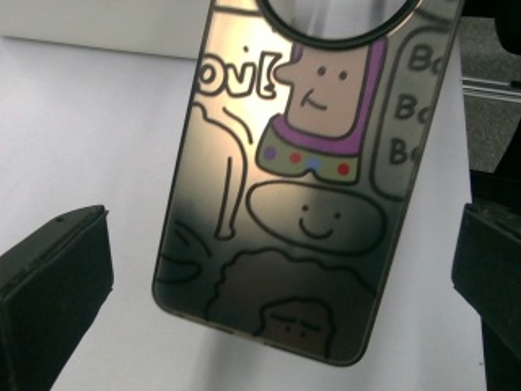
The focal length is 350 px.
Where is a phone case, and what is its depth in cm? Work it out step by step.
Pixel: (311, 106)
Opposite edges: (247, 336), (327, 40)
Size in pixels = √((327 - 247)² + (336 - 40)²) = 307 px
Real size ≈ 10.4 cm
Distance from the camera = focal length × real size / size in pixels = 350 × 10.4 / 307 = 11.9 cm
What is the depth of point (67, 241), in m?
0.07
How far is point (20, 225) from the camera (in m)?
0.22
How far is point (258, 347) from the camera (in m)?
0.17
